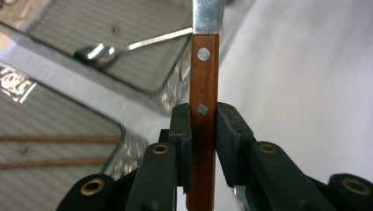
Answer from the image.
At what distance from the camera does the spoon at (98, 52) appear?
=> about 0.25 metres
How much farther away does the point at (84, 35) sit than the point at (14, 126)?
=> about 0.04 metres
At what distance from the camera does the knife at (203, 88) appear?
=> about 0.08 metres
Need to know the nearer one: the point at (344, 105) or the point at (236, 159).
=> the point at (236, 159)
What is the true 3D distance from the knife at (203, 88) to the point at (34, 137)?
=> about 0.23 metres
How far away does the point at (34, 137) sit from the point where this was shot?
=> about 0.22 metres
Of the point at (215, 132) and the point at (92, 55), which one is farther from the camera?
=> the point at (92, 55)
